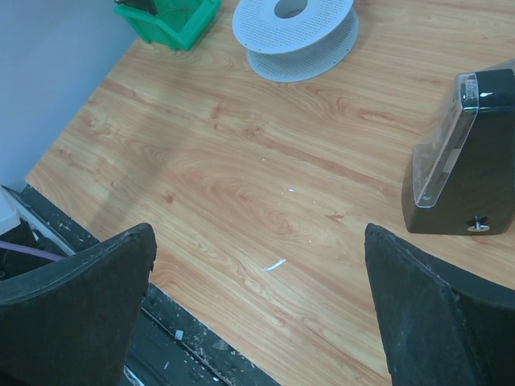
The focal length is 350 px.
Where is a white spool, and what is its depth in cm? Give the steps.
Position in the image: (297, 34)
Edges: (237, 41), (355, 41)
Span in pixels = 355 − 237 = 118 px
True span ≈ 18.6 cm
Distance = focal length × true span ÷ span in pixels = 350 × 18.6 ÷ 118 = 55.2 cm
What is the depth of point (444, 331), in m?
0.077
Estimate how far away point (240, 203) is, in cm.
49.8
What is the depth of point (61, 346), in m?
0.082
